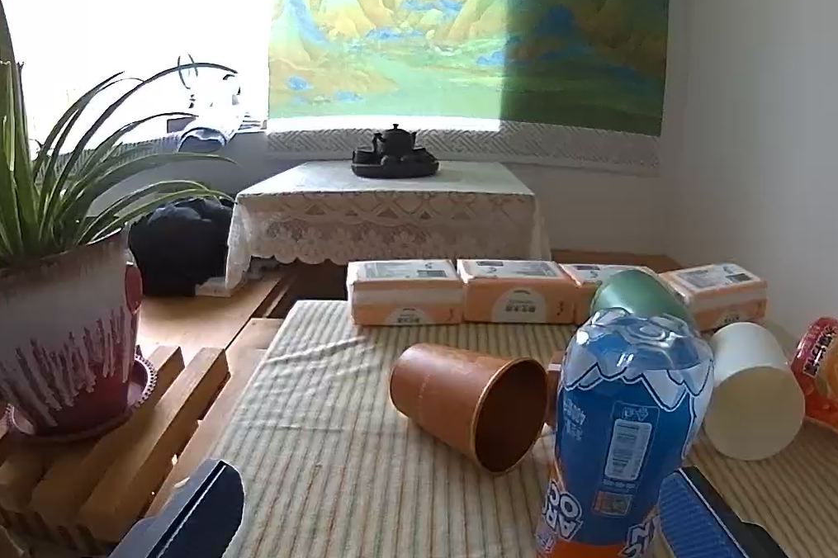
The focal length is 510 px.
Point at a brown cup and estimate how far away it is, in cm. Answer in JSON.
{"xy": [479, 402], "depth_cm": 27.1}
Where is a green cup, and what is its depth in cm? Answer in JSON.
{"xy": [635, 290], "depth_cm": 41.2}
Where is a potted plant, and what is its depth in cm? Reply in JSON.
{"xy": [34, 246], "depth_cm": 27.0}
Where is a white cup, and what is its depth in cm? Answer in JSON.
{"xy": [754, 417], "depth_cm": 29.6}
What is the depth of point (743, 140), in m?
1.329
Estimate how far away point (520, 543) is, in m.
0.249
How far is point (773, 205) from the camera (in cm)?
120.8
